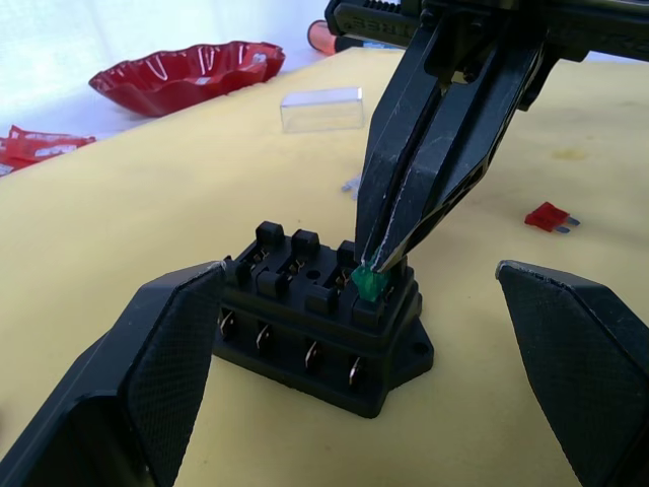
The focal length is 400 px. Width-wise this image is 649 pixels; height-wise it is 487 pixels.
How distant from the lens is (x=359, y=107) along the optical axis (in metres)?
0.324

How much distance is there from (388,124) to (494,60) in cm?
3.2

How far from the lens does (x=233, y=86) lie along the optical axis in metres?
0.453

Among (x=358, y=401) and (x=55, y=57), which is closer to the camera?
(x=358, y=401)

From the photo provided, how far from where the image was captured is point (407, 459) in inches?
4.30

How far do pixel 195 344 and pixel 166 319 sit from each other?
0.013 metres

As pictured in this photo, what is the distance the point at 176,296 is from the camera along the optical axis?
0.073 m

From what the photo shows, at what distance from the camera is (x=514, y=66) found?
10.4 centimetres

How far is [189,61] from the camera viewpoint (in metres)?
0.564

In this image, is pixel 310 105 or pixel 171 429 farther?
pixel 310 105

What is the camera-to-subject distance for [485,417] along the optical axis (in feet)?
0.378

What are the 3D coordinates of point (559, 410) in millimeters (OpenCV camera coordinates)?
(45, 33, 75)

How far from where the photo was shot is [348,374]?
12.7 cm

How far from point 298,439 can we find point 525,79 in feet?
0.392

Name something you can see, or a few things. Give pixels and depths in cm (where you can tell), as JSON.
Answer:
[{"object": "black fuse box", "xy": [313, 325], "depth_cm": 12.6}, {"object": "green fuse", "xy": [368, 284], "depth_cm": 11.7}, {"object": "clear cover", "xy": [319, 109]}]

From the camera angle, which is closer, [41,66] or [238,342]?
[238,342]

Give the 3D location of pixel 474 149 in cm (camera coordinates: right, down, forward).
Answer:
(3.8, -2.2, 9.9)
